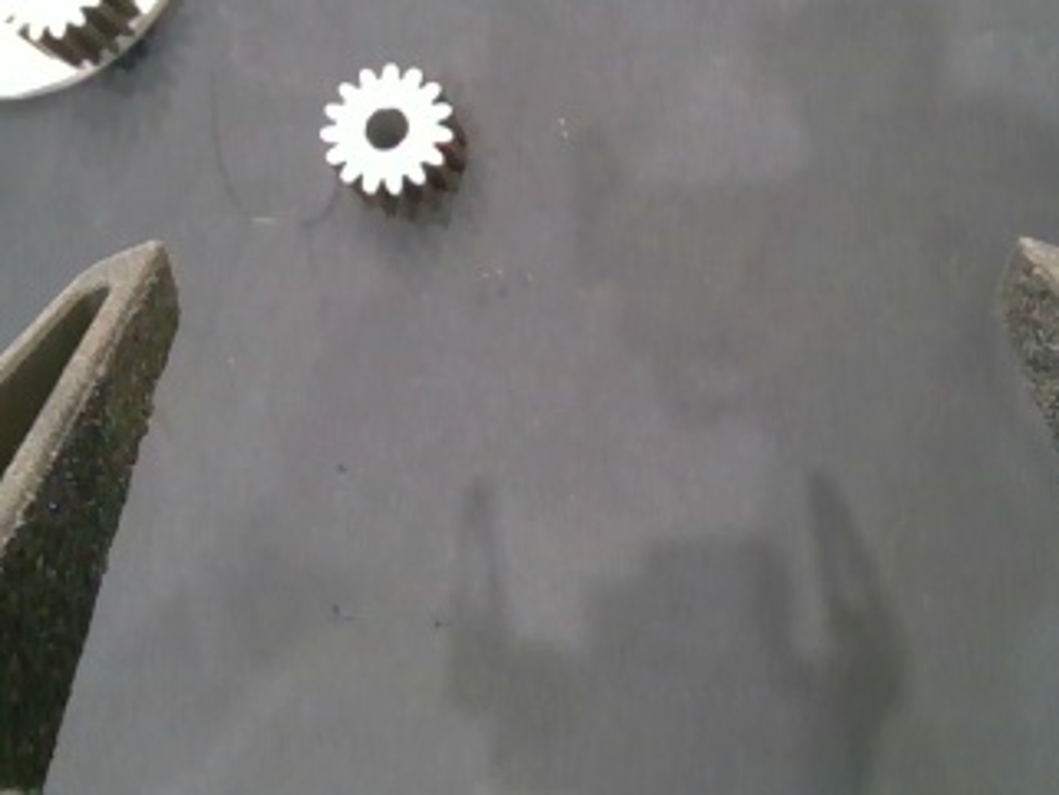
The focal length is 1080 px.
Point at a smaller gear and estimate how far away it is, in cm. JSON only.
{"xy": [397, 146], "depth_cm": 34.7}
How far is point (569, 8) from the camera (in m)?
0.358
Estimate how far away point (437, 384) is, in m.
0.344
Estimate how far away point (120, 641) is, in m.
0.347
